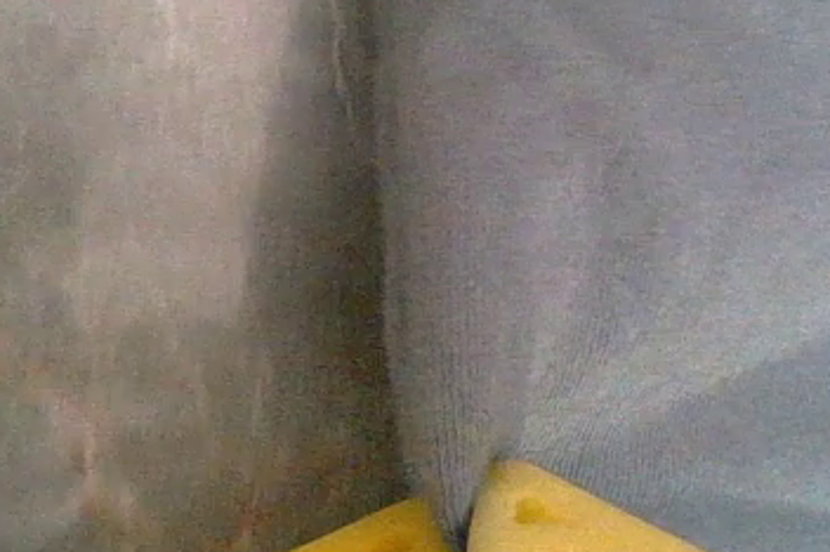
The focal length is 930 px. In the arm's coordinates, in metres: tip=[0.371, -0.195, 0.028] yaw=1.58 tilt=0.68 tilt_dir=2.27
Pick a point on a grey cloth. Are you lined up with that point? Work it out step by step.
Grey cloth: at (798, 81)
Spot straight below the gripper: (390, 477)
Offset right in the picture ≈ 0.061 m
Offset up in the picture ≈ 0.046 m
Picture right, in the arm's axes = (cos(yaw), sin(yaw)) = (cos(1.58), sin(1.58)) = (-0.009, 1.000)
Picture up, in the arm's axes = (-sin(yaw), cos(yaw)) = (-1.000, -0.009)
Move = offset right · picture right + offset up · picture up = 0.061 · (-0.009, 1.000) + 0.046 · (-1.000, -0.009) = (-0.047, 0.061) m
Target = tip + move = (0.371, -0.195) + (-0.047, 0.061) = (0.324, -0.134) m
Length of the move = √((-0.047)² + 0.061²) = 0.077 m
Lined up (within 0.02 m)? 0.077 ≥ 0.02, so no
